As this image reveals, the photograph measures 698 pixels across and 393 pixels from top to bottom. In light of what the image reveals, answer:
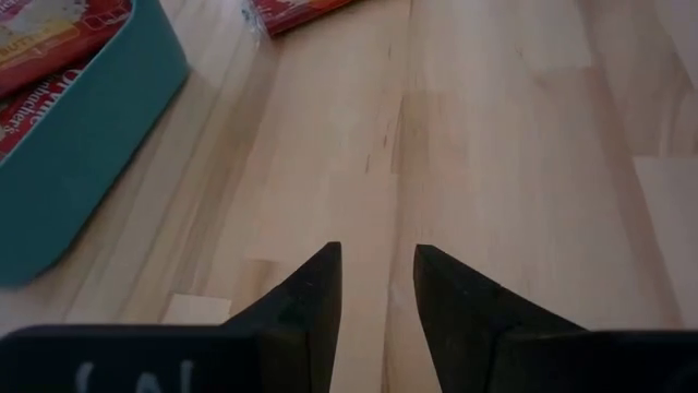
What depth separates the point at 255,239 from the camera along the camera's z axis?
0.752 feet

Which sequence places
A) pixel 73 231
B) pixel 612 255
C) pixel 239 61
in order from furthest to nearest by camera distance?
pixel 239 61, pixel 73 231, pixel 612 255

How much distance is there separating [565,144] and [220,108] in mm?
263

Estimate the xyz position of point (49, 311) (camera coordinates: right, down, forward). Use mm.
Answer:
(-196, 72, 227)

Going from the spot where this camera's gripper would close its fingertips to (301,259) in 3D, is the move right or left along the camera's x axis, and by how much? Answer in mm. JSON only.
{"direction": "left", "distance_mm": 41}

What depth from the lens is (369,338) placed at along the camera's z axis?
187 mm

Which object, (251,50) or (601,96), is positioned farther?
(251,50)

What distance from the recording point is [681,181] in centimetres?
20.2

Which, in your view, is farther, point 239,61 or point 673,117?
point 239,61

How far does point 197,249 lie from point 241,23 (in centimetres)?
24.8

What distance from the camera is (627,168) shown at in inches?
8.32

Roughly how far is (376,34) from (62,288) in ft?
1.016

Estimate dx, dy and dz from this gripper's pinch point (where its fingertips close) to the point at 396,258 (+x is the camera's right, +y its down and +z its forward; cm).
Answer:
(1.6, 1.5, 9.8)

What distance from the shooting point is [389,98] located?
10.70 inches

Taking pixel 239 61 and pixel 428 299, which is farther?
pixel 239 61

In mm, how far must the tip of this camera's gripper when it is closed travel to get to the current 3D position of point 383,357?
95

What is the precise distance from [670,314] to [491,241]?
87mm

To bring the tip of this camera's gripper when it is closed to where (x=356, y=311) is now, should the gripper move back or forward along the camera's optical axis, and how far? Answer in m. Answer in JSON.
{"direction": "forward", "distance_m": 0.086}

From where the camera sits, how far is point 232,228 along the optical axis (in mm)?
236

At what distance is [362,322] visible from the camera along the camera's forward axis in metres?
0.192

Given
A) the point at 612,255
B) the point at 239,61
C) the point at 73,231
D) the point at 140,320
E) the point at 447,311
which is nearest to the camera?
the point at 447,311

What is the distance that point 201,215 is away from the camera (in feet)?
0.805

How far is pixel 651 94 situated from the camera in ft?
0.770

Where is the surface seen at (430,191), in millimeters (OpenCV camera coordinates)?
(50, -6, 225)

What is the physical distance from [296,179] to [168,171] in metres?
0.106

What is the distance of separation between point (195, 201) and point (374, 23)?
0.221 m

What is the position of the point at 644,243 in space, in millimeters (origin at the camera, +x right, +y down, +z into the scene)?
(158, 24, 188)
